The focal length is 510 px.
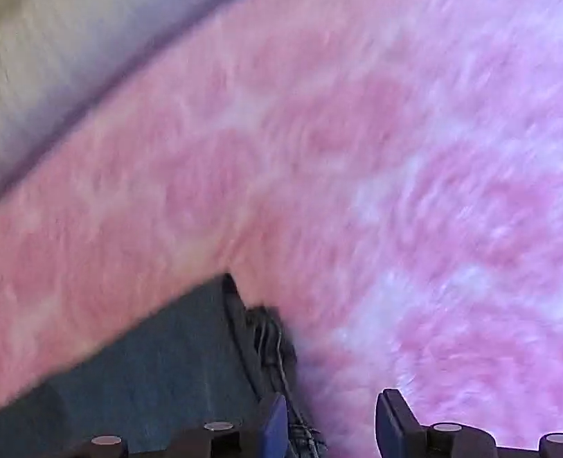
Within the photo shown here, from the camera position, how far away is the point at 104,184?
0.530m

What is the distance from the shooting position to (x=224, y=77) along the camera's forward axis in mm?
535

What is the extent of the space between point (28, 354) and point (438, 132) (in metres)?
0.398

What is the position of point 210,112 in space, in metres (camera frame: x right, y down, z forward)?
(-0.071, -0.116, 0.504)

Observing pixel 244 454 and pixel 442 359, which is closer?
pixel 244 454

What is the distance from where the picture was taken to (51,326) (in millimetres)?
434

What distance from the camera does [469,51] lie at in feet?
1.247

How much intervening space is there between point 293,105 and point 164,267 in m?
0.177

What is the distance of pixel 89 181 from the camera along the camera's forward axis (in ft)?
1.810

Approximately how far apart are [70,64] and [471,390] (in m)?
0.621

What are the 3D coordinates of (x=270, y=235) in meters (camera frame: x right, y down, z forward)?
(-0.008, 0.004, 0.364)

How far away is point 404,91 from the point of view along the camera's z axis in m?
0.387

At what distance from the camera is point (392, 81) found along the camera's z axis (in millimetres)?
401

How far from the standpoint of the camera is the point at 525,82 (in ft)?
1.093

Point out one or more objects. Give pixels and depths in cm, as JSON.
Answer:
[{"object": "pink blanket", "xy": [533, 165], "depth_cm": 28.9}]

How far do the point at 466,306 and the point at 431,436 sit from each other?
0.179 meters

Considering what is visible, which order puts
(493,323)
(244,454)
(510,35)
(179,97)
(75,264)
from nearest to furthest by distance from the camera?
(244,454) → (493,323) → (510,35) → (75,264) → (179,97)

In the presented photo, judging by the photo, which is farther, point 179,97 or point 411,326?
point 179,97
